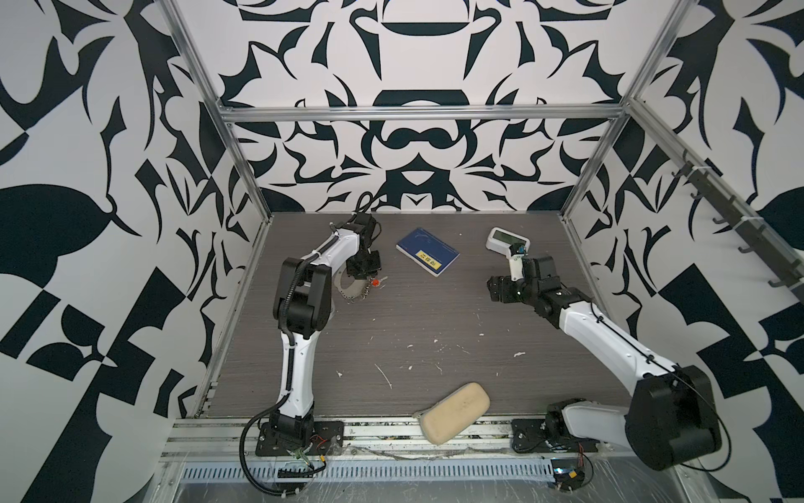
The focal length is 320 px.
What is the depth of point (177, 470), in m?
0.714
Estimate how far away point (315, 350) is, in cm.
65.4
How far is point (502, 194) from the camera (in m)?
1.223
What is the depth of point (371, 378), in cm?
85.1
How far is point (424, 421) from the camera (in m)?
0.749
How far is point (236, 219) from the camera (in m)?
1.074
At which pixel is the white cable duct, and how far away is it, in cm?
(480, 468), 71.9 cm
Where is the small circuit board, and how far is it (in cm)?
(568, 474), 71.6 cm
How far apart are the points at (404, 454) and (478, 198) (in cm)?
87.2
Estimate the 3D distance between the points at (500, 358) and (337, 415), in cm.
45.7
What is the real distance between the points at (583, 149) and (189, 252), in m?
1.236
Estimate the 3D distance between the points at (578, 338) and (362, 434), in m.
0.545
